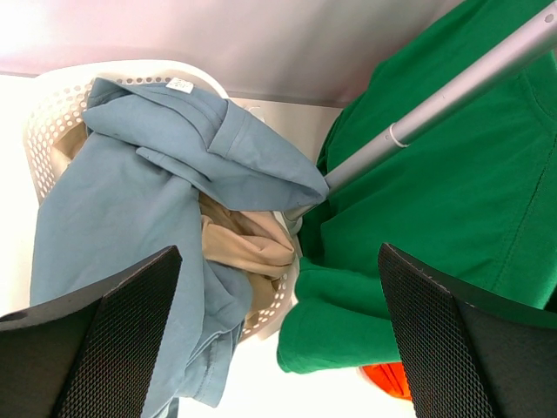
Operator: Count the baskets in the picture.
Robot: There is one basket.
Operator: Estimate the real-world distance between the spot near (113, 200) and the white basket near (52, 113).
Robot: Around 15.6 cm.
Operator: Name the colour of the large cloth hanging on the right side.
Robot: Green
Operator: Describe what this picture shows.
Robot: A gripper's two dark ridged fingers are in front of a white basket holding grey-blue and beige fabric, with a metal pole and a green cloth on the right.
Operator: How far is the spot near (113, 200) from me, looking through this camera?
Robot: Around 32.8 cm.
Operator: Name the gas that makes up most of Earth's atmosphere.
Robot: Nitrogen
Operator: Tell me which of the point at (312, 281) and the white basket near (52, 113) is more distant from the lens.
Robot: The white basket near (52, 113).
